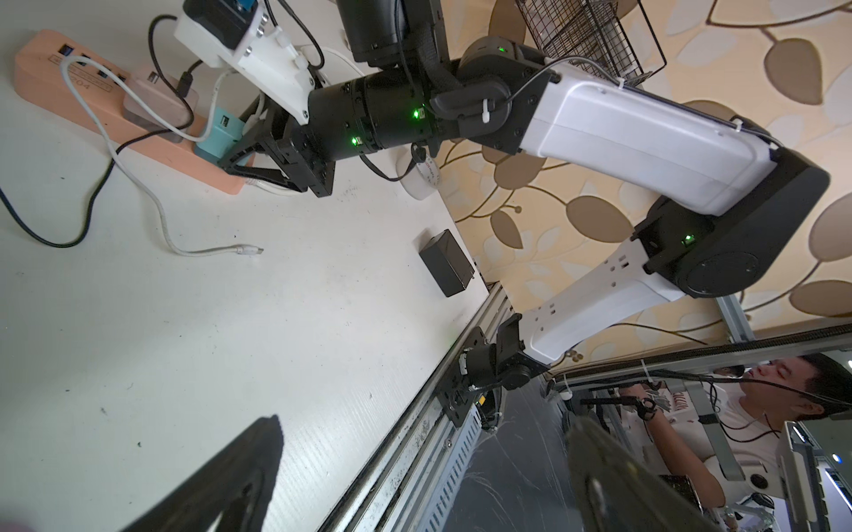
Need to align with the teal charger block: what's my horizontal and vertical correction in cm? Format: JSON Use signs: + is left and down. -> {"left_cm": 18.7, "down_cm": -6.6}
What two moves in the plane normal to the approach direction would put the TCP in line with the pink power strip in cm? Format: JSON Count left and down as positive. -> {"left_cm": 26.9, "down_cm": -9.7}
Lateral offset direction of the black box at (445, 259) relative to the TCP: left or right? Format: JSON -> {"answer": "right"}
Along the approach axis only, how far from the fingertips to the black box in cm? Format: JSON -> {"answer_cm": 42.3}
